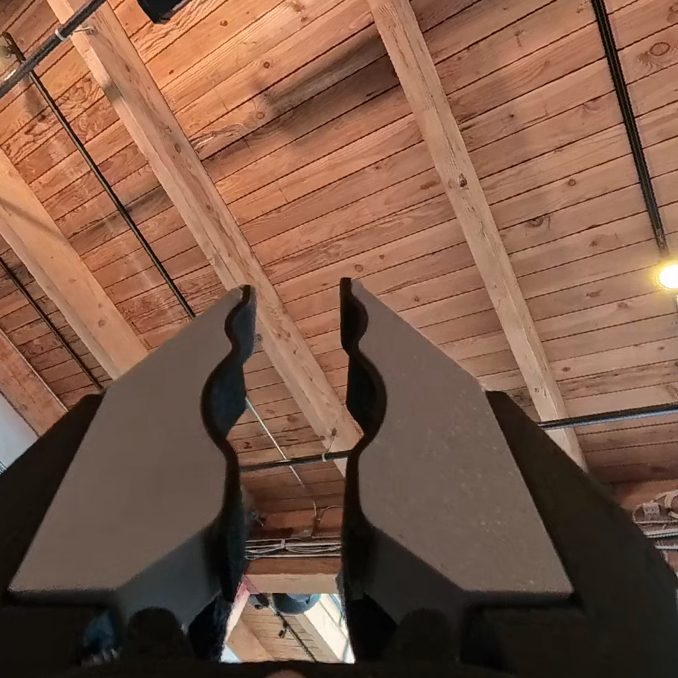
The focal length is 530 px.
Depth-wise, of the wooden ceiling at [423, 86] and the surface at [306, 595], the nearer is the wooden ceiling at [423, 86].
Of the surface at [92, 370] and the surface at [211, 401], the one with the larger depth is the surface at [92, 370].
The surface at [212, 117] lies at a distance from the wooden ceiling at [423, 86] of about 3.7 feet.
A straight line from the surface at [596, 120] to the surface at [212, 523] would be 8.1 feet long.
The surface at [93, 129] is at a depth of 9.2 feet.
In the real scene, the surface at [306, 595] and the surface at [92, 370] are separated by 7.6 feet, point to point.
